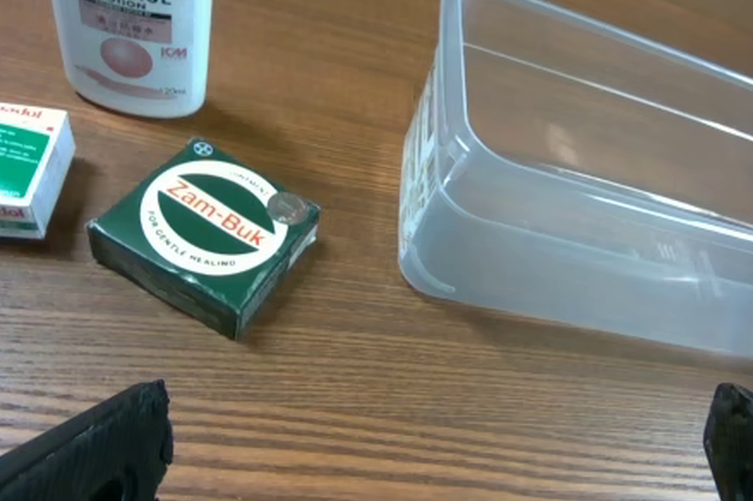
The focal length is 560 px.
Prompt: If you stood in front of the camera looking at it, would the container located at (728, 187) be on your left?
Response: Yes

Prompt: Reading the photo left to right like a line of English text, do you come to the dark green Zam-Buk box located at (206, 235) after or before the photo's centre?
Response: Before

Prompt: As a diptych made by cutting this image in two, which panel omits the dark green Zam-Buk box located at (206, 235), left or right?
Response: Right

